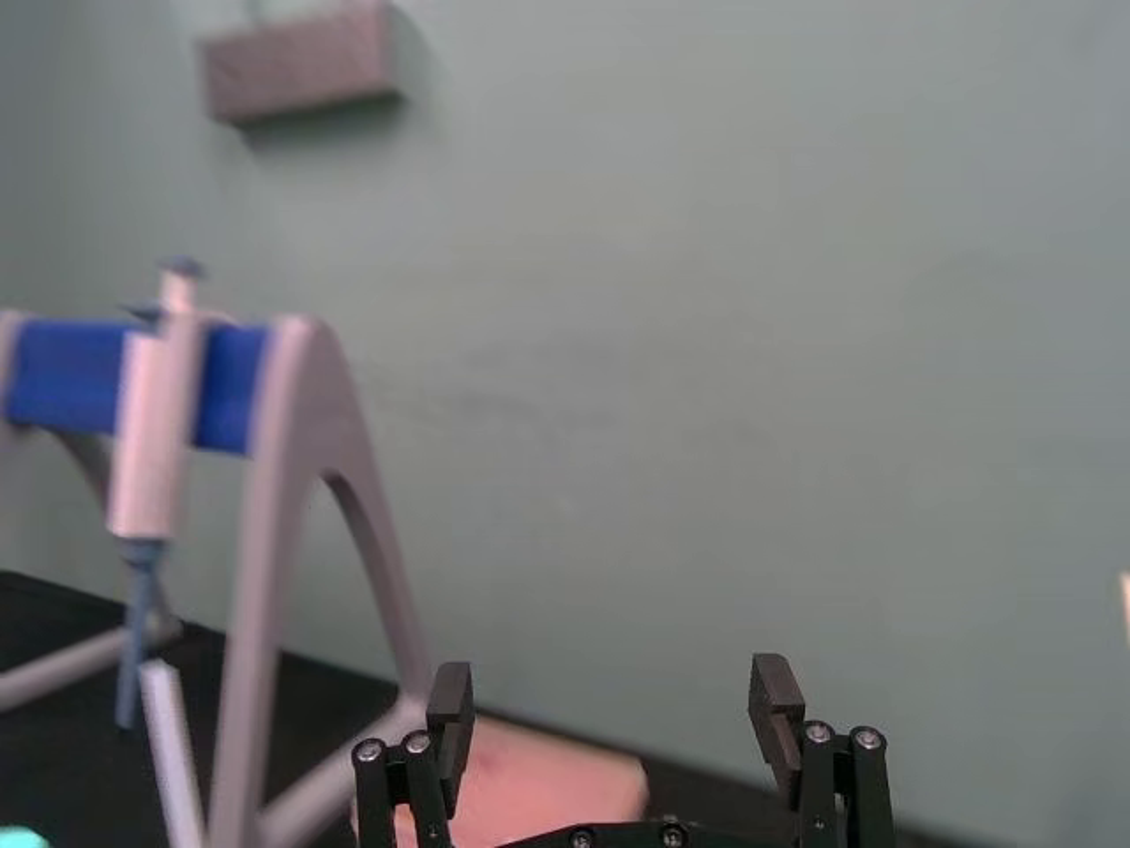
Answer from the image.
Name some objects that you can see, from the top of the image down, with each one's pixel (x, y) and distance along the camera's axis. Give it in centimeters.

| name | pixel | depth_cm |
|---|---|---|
| gray rectangular box | [336, 57] | 71.4 |
| pipette stand | [279, 396] | 33.3 |
| white plastic stick | [29, 681] | 49.6 |
| white plastic stick | [173, 762] | 18.9 |

